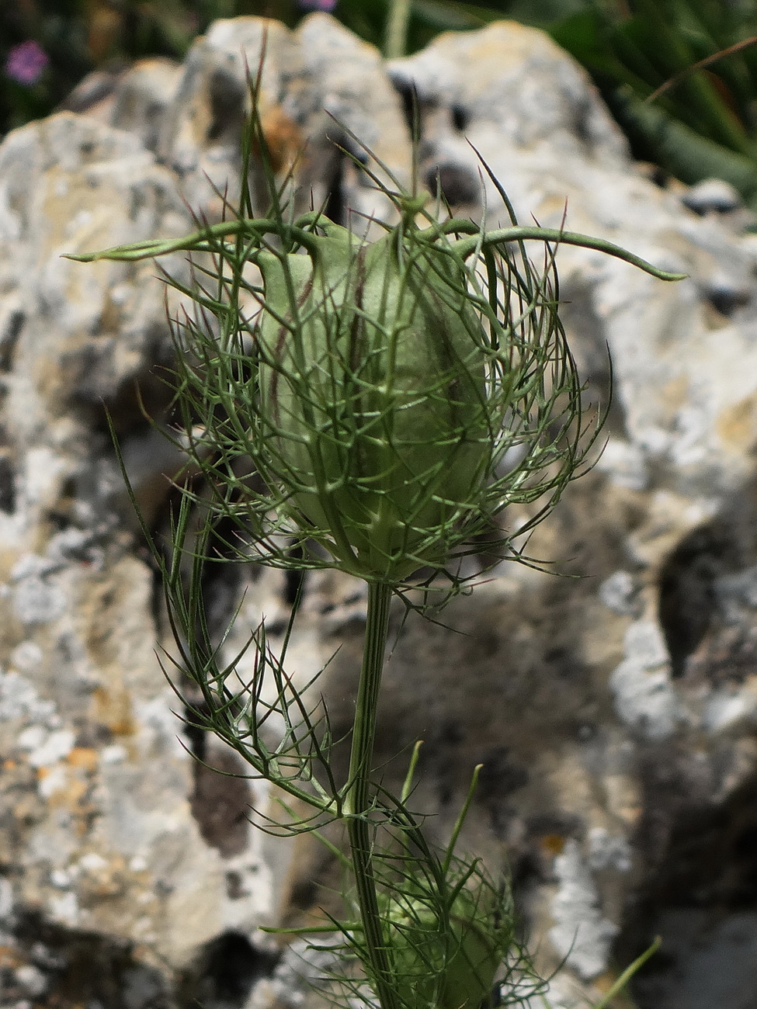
depth of point (444, 299)
Measure in meters. Answer: 0.12 m
How distant is point (444, 299) from point (360, 534)? Measure in meters. Answer: 0.02 m
Has the green seed capsule located at (376, 394) got more than 0.06 m of space between it and the camera? True or false? Answer: True
How far off is point (369, 327) from whoever took this picture? Measure in meters. Answer: 0.12 m
Along the viewing direction, how far away is point (345, 442)? Measure in meters. Answer: 0.12 m
Need depth of point (360, 534) from the camera. Measure in meters. Answer: 0.12 m
how far away is point (369, 327) from point (345, 442)
Measure in meters. Answer: 0.01 m
